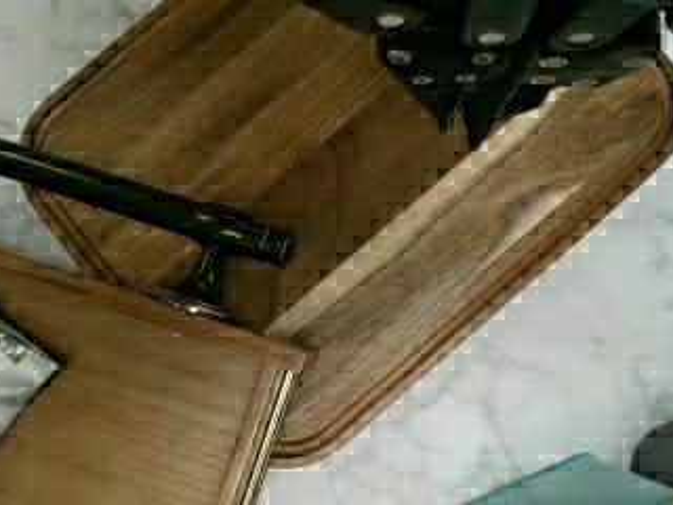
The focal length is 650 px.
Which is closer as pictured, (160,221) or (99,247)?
(160,221)

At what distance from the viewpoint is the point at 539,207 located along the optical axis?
1.428ft

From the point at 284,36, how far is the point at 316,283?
17.6 cm

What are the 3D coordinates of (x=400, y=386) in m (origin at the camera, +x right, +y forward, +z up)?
(0.042, 0.422, -0.087)

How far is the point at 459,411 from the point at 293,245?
16.2 cm

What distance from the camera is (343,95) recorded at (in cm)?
45.1

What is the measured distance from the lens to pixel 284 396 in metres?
0.365

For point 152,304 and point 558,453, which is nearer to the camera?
point 152,304

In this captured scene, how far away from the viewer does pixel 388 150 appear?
0.444 meters

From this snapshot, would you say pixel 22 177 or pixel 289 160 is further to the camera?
pixel 289 160

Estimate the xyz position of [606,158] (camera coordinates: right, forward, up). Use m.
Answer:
(0.182, 0.438, 0.063)

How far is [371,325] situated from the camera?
42.8 cm

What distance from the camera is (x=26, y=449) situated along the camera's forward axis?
0.409 metres

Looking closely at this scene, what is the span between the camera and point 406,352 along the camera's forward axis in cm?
42.6

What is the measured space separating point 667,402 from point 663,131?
18.1 centimetres

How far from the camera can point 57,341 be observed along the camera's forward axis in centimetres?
41.6

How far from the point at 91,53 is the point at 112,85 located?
37mm
